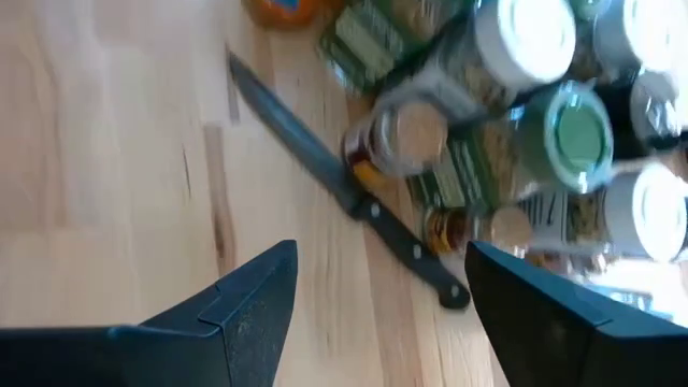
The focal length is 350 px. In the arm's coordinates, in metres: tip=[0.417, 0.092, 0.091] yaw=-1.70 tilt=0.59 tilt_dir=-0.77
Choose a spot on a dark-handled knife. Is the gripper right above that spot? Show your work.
Dark-handled knife: pixel (359, 203)
Spot straight below the gripper: (304, 242)
Gap right in the image: about 0.032 m
Gap up in the image: about 0.023 m
Image right, in the arm's axes = (cos(yaw), sin(yaw)) = (cos(-1.70), sin(-1.70)) = (-0.129, -0.992)
Image up, in the arm's axes = (-sin(yaw), cos(yaw)) = (0.992, -0.129)
Move = gap right * image right + gap up * image up = 0.032 * (-0.129, -0.992) + 0.023 * (0.992, -0.129) = (0.019, -0.035) m
Goal = tip + move = (0.417, 0.092) + (0.019, -0.035) = (0.436, 0.057) m
Length of the move = sqrt(0.019^2 + (-0.035)^2) = 0.040 m
Lined up (within 0.02 m)? 0.040 >= 0.02, so no
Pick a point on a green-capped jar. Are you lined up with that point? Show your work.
Green-capped jar: pixel (541, 148)
Spot straight below the gripper: (304, 242)
Gap right in the image: about 0.073 m
Gap up in the image: about 0.041 m
Image right, in the arm's axes = (cos(yaw), sin(yaw)) = (cos(-1.70), sin(-1.70)) = (-0.129, -0.992)
Image up, in the arm's axes = (-sin(yaw), cos(yaw)) = (0.992, -0.129)
Move = gap right * image right + gap up * image up = 0.073 * (-0.129, -0.992) + 0.041 * (0.992, -0.129) = (0.031, -0.078) m
Goal = tip + move = (0.417, 0.092) + (0.031, -0.078) = (0.448, 0.014) m
Length of the move = sqrt(0.031^2 + (-0.078)^2) = 0.084 m
Lined up (within 0.02 m)? 0.084 >= 0.02, so no
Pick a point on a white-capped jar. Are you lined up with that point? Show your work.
White-capped jar: pixel (621, 220)
Spot straight below the gripper: (304, 242)
Gap right in the image: about 0.128 m
Gap up in the image: about 0.012 m
Image right, in the arm's axes = (cos(yaw), sin(yaw)) = (cos(-1.70), sin(-1.70)) = (-0.129, -0.992)
Image up, in the arm's axes = (-sin(yaw), cos(yaw)) = (0.992, -0.129)
Move = gap right * image right + gap up * image up = 0.128 * (-0.129, -0.992) + 0.012 * (0.992, -0.129) = (-0.005, -0.129) m
Goal = tip + move = (0.417, 0.092) + (-0.005, -0.129) = (0.412, -0.037) m
Length of the move = sqrt((-0.005)^2 + (-0.129)^2) = 0.129 m
Lined up (within 0.02 m)? 0.129 >= 0.02, so no
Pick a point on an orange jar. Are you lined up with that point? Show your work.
Orange jar: pixel (277, 17)
Spot straight below the gripper: (304, 242)
Gap right in the image: about -0.021 m
Gap up in the image: about 0.128 m
Image right, in the arm's axes = (cos(yaw), sin(yaw)) = (cos(-1.70), sin(-1.70)) = (-0.129, -0.992)
Image up, in the arm's axes = (-sin(yaw), cos(yaw)) = (0.992, -0.129)
Move = gap right * image right + gap up * image up = -0.021 * (-0.129, -0.992) + 0.128 * (0.992, -0.129) = (0.130, 0.004) m
Goal = tip + move = (0.417, 0.092) + (0.130, 0.004) = (0.547, 0.096) m
Length of the move = sqrt(0.130^2 + 0.004^2) = 0.130 m
Lined up (within 0.02 m)? 0.130 >= 0.02, so no
